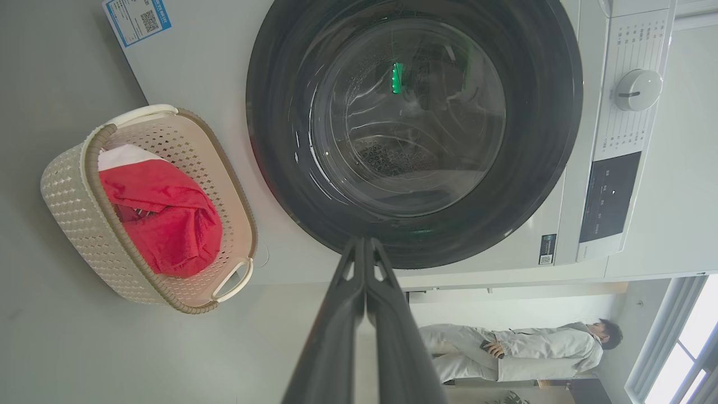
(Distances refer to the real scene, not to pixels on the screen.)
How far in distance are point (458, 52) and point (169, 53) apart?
0.465m

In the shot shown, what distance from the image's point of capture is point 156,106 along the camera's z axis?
347mm

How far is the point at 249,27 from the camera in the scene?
15.93 inches

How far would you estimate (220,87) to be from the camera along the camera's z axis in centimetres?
44.8

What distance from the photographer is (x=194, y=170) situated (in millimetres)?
463

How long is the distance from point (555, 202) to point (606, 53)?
231 millimetres

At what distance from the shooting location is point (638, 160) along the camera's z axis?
42.4cm

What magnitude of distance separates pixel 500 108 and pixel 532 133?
0.061m

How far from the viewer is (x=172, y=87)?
1.482 feet

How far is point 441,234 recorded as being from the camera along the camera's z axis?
1.633ft

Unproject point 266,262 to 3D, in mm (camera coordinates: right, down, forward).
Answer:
(-210, 104, 612)

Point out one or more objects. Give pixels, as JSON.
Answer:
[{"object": "person", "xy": [532, 348]}]

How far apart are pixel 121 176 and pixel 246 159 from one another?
0.190 metres

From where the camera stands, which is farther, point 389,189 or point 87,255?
point 389,189

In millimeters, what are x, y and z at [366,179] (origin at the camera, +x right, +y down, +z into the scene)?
(11, -71, 523)

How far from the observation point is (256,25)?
0.402 m

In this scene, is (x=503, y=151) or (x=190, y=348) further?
(x=190, y=348)
